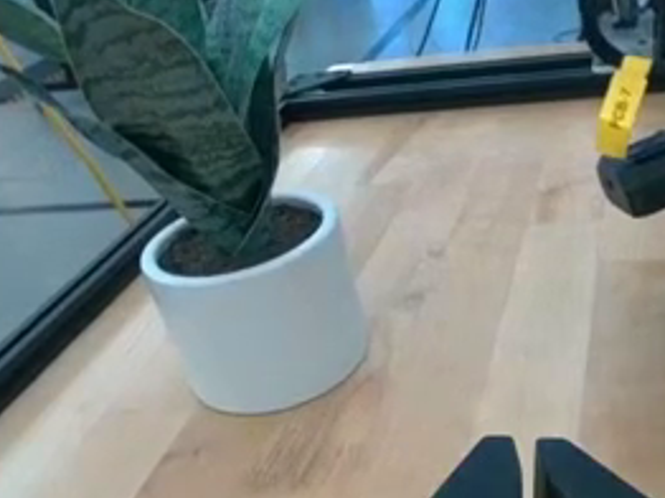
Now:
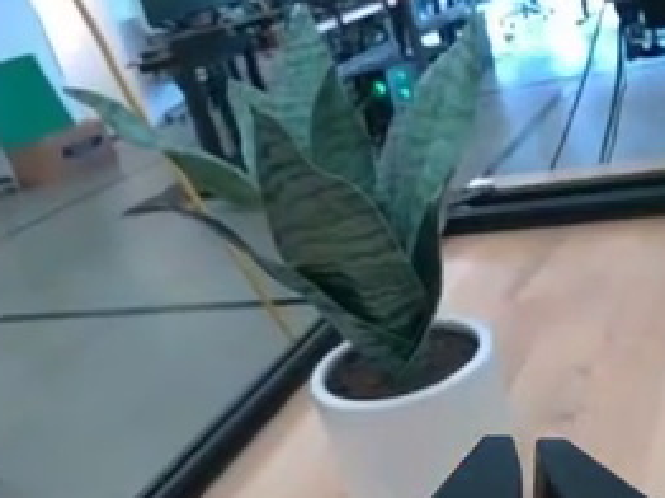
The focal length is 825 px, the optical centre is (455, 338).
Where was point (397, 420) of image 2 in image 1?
[235, 296]
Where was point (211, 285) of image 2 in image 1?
[57, 186]
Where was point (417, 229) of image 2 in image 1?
[251, 89]
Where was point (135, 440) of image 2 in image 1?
out of view
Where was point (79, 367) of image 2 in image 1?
out of view
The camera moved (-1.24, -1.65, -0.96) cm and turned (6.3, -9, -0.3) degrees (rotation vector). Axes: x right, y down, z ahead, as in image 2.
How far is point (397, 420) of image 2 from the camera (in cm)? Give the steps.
In image 1: (235, 296)
Lens distortion: small
Corrected for the turn = (235, 296) rotated by (-6.3, 9, 0.3) degrees = (369, 386)
Shift in y = 386 - 420 = -34 px
Pixels from centre = 386 - 338 = 48 px
Depth = (focal length * move down - pixels from centre * move ahead) / shift = (825 * (-1.65) - 48 * (-0.96)) / (-34) = (-1361.25 - (-46.08)) / (-34) = -1315.17 / (-34) = 38.7 cm
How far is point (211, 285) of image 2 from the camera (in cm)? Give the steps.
In image 1: (57, 186)
Lens distortion: small
Corrected for the turn = (57, 186) rotated by (-6.3, 9, 0.3) degrees = (211, 283)
Shift in y = 283 - 285 = -2 px, too small to triangulate
Estimated depth: about 346.5 cm
